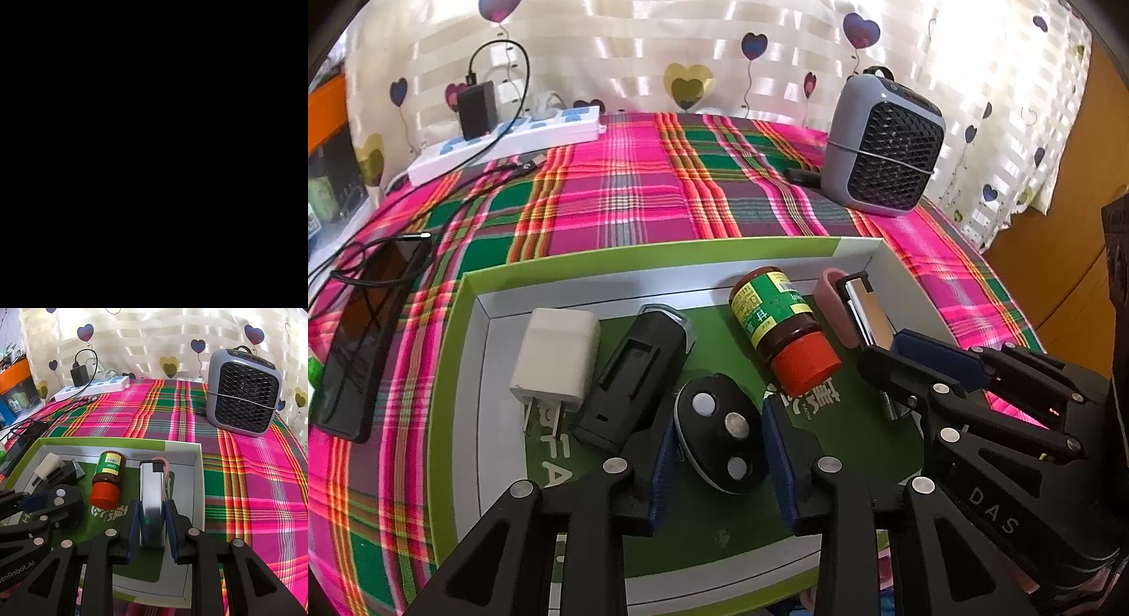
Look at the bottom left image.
Find the depth of the jar at <108, 478>.
A: 443 mm
B: 128 mm
C: 238 mm
D: 824 mm
B
Find the depth of the spot at <190, 405>.
A: 542 mm
B: 280 mm
C: 145 mm
D: 75 mm
B
Find the depth of the silver lighter at <153, 496>.
A: 122 mm
B: 197 mm
A
Find the depth of the spot at <104, 414>.
A: 540 mm
B: 269 mm
B
Find the depth of the spot at <173, 584>.
A: 45 mm
B: 23 mm
C: 88 mm
D: 12 mm
C
